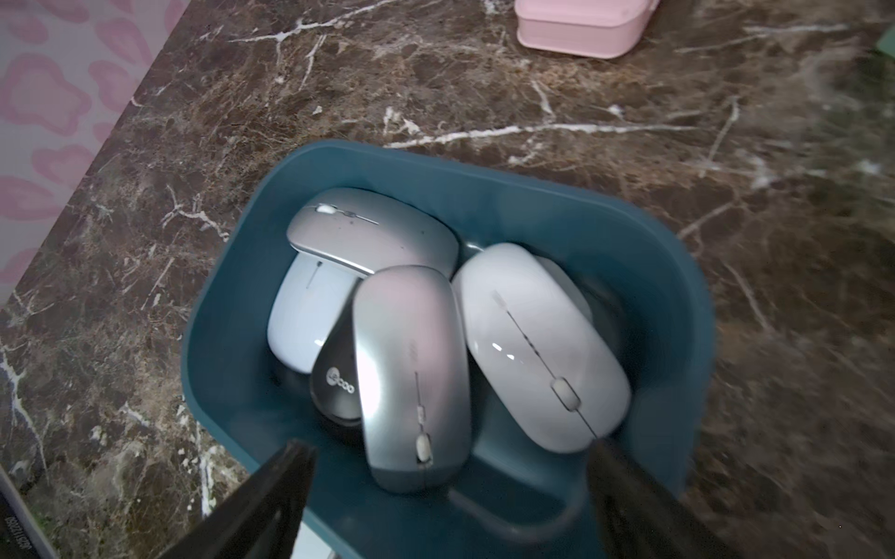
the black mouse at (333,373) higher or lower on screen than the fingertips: higher
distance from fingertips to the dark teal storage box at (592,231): 11 cm
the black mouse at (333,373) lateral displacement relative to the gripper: left 7 cm
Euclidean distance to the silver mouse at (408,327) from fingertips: 7 cm
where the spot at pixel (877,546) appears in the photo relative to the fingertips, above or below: below
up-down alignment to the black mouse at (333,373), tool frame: down 4 cm
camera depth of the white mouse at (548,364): 15 cm
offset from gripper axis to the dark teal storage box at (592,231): right 7 cm, up 4 cm
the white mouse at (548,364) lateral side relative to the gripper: right
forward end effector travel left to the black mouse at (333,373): 8 cm
